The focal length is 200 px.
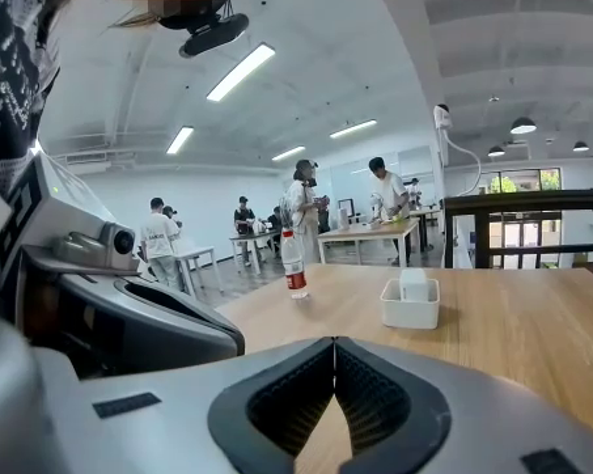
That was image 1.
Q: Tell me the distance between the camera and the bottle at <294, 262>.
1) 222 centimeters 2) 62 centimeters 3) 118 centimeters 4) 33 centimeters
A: 2)
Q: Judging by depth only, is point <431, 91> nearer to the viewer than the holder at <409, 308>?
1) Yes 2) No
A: 2)
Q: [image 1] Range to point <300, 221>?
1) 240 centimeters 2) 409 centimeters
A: 1)
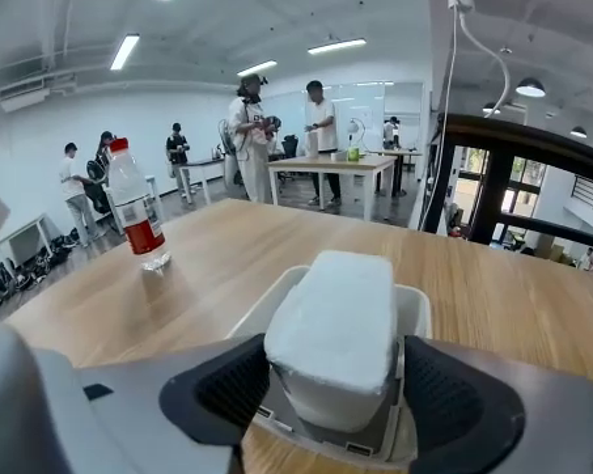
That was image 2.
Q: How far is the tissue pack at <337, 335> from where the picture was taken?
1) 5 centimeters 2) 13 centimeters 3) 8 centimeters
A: 3)
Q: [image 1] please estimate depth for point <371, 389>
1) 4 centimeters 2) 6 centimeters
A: 2)
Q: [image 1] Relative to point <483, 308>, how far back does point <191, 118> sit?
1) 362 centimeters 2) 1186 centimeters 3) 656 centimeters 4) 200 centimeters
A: 1)
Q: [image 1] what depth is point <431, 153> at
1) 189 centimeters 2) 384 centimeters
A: 2)
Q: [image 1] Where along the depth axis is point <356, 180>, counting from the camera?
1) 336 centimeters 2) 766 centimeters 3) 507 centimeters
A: 3)
